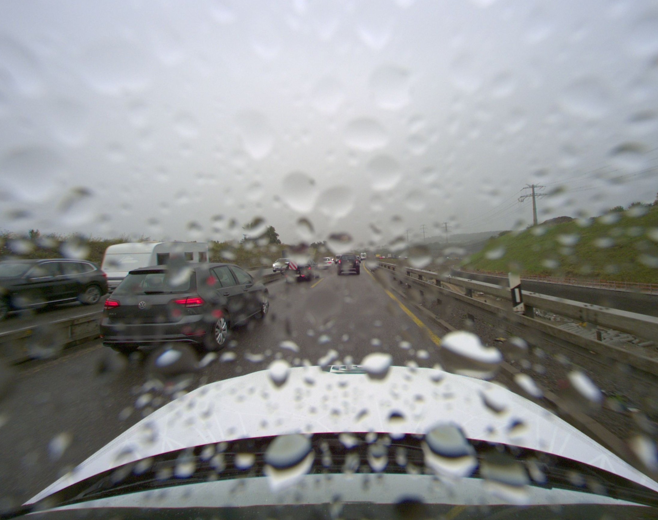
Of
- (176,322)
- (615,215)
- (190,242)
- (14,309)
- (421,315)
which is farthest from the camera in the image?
(615,215)

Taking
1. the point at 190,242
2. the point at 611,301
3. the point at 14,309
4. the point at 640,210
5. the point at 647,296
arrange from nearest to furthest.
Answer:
the point at 14,309
the point at 190,242
the point at 647,296
the point at 611,301
the point at 640,210

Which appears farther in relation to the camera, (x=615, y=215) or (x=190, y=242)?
(x=615, y=215)

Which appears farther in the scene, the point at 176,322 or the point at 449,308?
the point at 449,308

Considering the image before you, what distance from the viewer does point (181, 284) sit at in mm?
4099

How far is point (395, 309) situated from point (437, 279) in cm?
143

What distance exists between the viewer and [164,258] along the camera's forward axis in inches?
581

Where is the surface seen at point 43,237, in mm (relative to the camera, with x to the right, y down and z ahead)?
(-22376, -1751, 24094)

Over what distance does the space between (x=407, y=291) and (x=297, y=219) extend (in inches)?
332

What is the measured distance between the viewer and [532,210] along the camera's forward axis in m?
3.70

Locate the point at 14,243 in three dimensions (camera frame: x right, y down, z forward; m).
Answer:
(-21.89, -1.16, 21.48)

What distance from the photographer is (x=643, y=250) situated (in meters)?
48.6

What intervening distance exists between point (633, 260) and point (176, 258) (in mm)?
68606

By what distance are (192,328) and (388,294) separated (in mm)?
7700

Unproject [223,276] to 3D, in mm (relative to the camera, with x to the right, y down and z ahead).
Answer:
(-1976, 295, 5604)

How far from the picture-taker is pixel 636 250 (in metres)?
50.4

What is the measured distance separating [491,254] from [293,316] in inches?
192

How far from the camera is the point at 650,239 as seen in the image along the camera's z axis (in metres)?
49.7

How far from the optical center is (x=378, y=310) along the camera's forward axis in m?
7.80

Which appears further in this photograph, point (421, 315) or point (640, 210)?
point (640, 210)

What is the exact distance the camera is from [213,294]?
4.80 metres

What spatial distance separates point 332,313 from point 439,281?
10.2 ft

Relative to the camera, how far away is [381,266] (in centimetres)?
2190
